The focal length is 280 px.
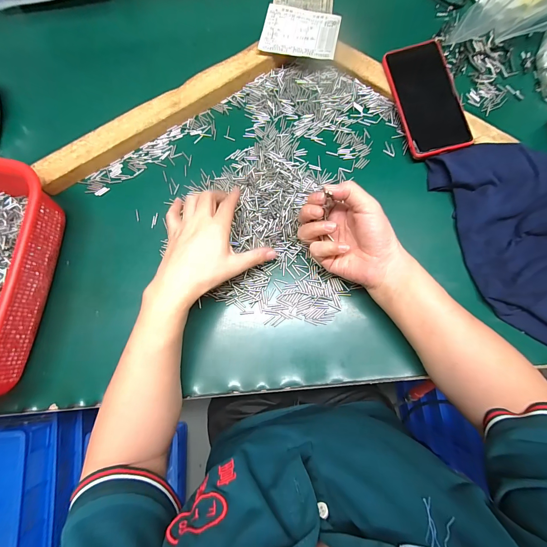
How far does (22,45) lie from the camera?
18.27 inches

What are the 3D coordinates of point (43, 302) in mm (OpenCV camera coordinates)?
(-289, 37, 346)

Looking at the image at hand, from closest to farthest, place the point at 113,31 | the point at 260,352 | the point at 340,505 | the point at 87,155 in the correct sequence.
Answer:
the point at 340,505, the point at 260,352, the point at 87,155, the point at 113,31

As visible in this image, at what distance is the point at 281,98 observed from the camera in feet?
1.34

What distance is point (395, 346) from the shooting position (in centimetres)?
32.0

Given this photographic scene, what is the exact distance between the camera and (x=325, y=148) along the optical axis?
15.29 inches

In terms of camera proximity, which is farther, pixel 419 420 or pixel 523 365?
pixel 419 420

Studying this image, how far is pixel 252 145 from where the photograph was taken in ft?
1.29

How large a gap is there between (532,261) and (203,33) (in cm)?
58.2

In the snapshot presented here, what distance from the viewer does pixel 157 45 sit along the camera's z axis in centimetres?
45.4

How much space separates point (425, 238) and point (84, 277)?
0.44m

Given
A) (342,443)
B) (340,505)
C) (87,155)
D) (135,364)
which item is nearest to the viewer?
(340,505)

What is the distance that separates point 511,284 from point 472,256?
4.9 centimetres

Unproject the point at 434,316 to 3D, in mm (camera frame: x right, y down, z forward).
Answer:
(158, 42, 270)

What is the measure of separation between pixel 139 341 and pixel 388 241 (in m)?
0.27

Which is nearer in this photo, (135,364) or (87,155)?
(135,364)

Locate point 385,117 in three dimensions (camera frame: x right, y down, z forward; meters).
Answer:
(0.160, -0.224, 0.394)

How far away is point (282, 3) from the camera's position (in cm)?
41.2

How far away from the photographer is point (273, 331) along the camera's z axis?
33.7 cm

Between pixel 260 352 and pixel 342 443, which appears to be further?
pixel 260 352

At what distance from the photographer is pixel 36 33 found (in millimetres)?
467

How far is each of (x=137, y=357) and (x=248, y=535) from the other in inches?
6.83

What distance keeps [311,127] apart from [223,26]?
0.820 ft
